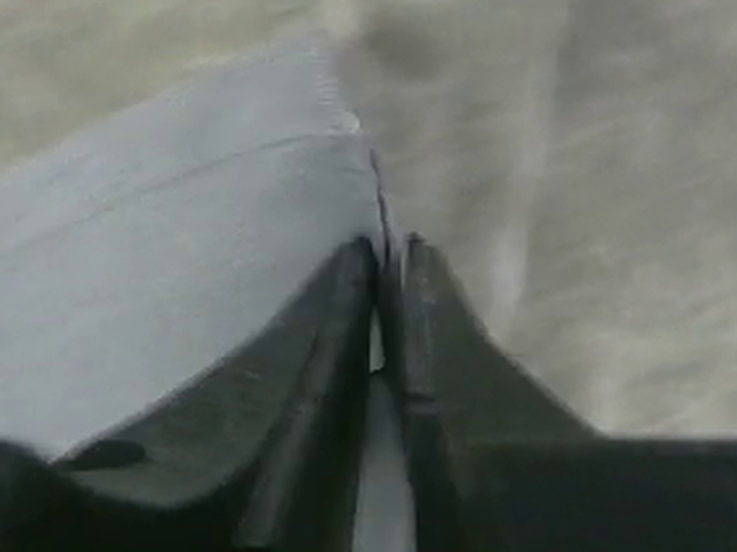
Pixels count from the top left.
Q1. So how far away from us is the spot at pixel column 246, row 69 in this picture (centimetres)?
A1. 25.8 centimetres.

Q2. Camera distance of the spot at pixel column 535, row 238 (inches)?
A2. 10.7 inches.

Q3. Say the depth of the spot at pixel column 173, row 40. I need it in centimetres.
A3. 25.6 centimetres.

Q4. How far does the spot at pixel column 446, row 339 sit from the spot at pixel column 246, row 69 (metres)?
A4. 0.167 metres.

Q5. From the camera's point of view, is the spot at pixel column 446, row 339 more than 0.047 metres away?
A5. Yes.

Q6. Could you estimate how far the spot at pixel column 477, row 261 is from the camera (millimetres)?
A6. 272 millimetres.

